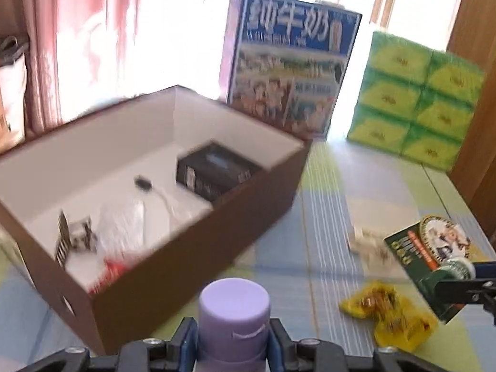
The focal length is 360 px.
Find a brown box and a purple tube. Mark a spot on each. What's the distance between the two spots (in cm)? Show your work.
Brown box: at (82, 167), depth ≈ 45.4 cm
Purple tube: at (233, 306), depth ≈ 12.4 cm
Gap in the image plane ≈ 24.2 cm
Depth gap = 45.4 - 12.4 = 33.0 cm
Straight-line distance = √(gap in the image plane² + depth gap²) = √(24.2² + 33.0²) = 40.9 cm
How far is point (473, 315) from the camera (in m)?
0.407
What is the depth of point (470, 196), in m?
0.901
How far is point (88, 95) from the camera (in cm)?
149.7
